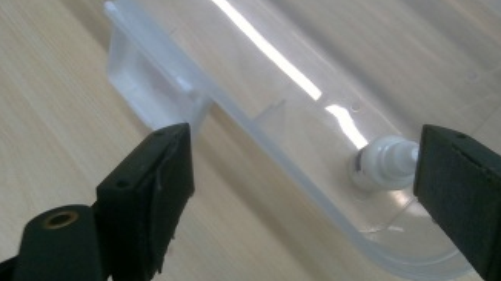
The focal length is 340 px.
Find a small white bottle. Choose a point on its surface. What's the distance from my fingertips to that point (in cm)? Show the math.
Where the fingertips would meet: at (299, 140), depth ≈ 11.2 cm
Small white bottle: at (383, 163), depth ≈ 17.6 cm
Forward = object depth - fingertip depth = 17.6 - 11.2 = 6.4 cm
Right of the fingertips ≈ 4.9 cm
Down from the fingertips ≈ 1.6 cm
Total distance = √(forward² + right² + down²) = √(6.4² + 4.9² + 1.6²) = 8.2 cm
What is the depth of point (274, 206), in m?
0.230
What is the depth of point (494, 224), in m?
0.070
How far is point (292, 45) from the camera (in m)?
0.255
